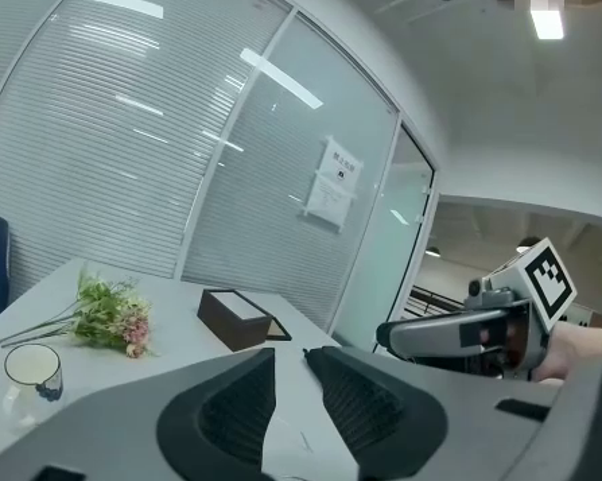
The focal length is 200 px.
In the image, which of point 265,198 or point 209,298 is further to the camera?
point 265,198

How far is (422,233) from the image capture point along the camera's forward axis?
2.085 m

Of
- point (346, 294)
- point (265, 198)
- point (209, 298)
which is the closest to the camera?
point (209, 298)

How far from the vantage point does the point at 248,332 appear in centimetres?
49.5

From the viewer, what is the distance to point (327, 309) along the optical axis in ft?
4.544

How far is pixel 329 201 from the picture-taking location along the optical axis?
1.199 m

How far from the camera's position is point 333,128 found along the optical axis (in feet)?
3.731

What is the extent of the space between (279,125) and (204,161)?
419mm

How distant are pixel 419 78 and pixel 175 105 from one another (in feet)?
7.633

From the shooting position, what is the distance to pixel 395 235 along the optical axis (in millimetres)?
1890

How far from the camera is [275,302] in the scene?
0.965m

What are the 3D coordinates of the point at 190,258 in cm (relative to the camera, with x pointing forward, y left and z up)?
(82.7, 48.8, -7.4)

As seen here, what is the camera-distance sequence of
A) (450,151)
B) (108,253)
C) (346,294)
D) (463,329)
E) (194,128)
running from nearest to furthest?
(463,329), (108,253), (194,128), (346,294), (450,151)

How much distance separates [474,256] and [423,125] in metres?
2.750

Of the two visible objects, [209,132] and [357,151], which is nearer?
[209,132]

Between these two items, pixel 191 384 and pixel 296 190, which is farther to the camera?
pixel 296 190

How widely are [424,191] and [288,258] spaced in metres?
1.930

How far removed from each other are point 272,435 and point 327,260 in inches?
42.55

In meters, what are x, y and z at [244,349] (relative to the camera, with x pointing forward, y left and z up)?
(0.496, 0.154, -0.296)

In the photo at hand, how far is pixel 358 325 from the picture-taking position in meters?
1.855

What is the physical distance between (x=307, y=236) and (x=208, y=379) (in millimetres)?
1106

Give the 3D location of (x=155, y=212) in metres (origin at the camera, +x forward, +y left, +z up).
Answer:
(0.708, 0.581, 0.119)

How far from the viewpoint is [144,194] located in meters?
0.674
